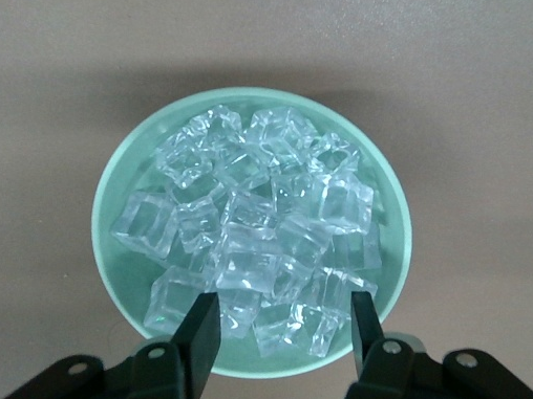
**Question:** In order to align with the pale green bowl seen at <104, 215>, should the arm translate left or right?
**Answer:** Left

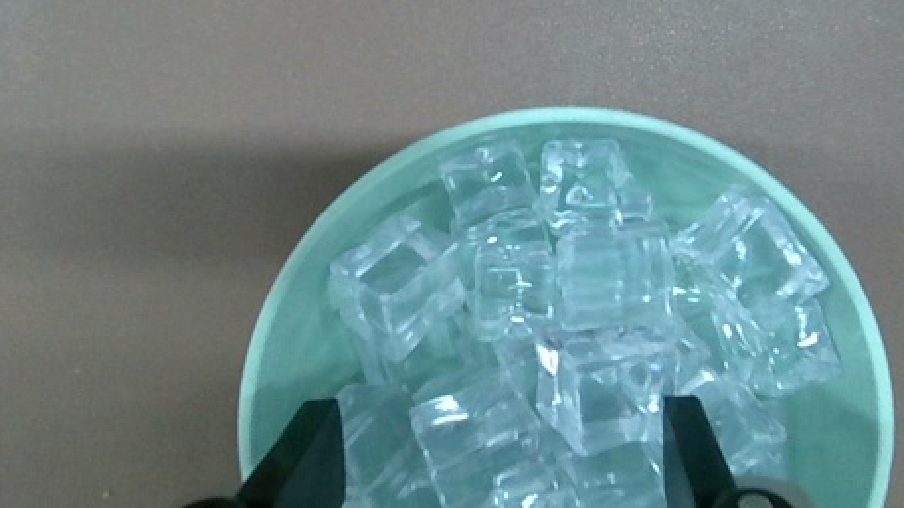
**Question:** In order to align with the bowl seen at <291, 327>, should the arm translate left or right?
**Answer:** Left

